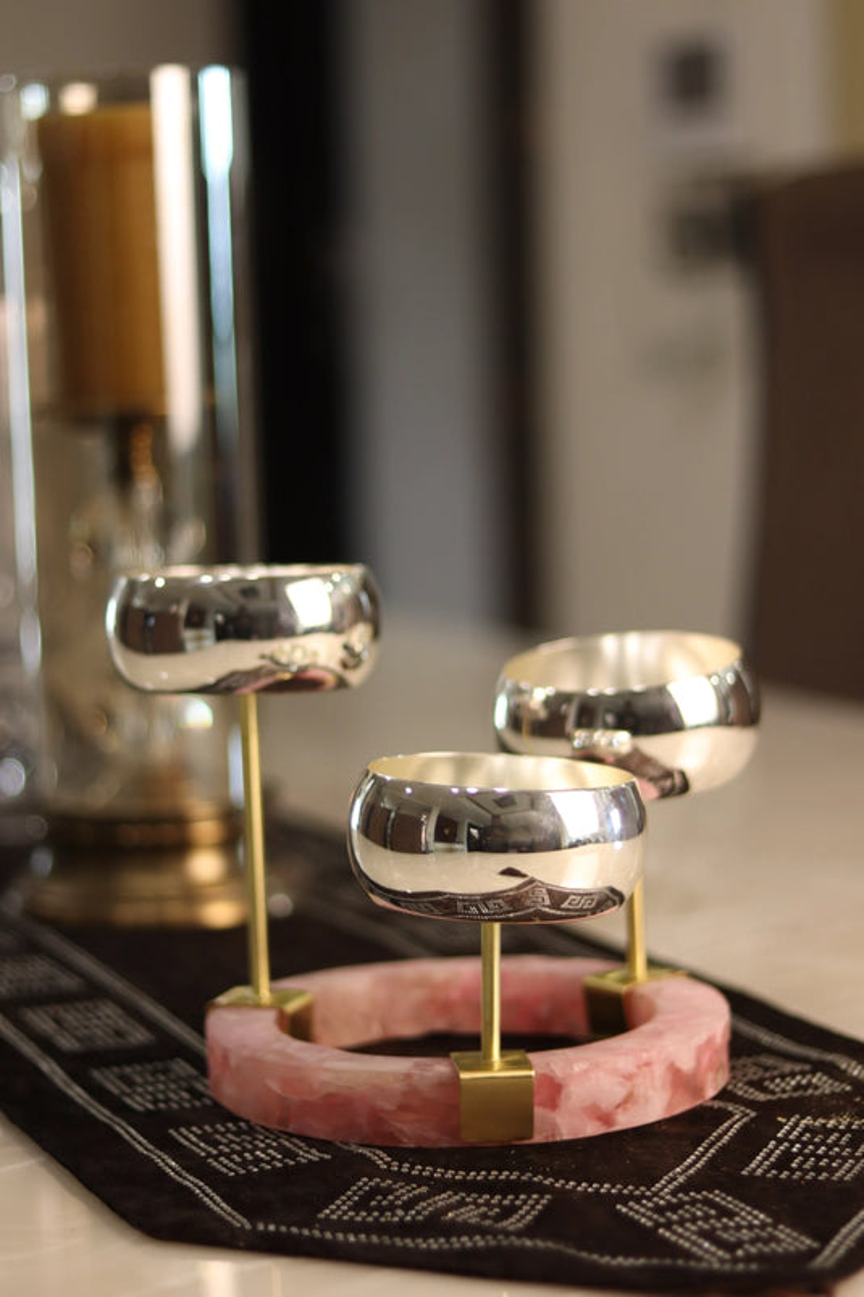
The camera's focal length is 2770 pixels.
width of the metal candle holder located at (246,666)? Report lengths in m. Answer: About 0.11 m, judging by the image.
How long is the metal candle holder located at (246,666) from one end to the other? Report lengths in m. Answer: It's about 0.20 m long.
ok so the beige candle located at (104,259) or the gold metal stand located at (257,894), which is the big one Answer: Looks like the beige candle.
Length of the pink stone ring located at (430,1086) (longest side)? Report lengths in m. Answer: 0.22 m end to end.
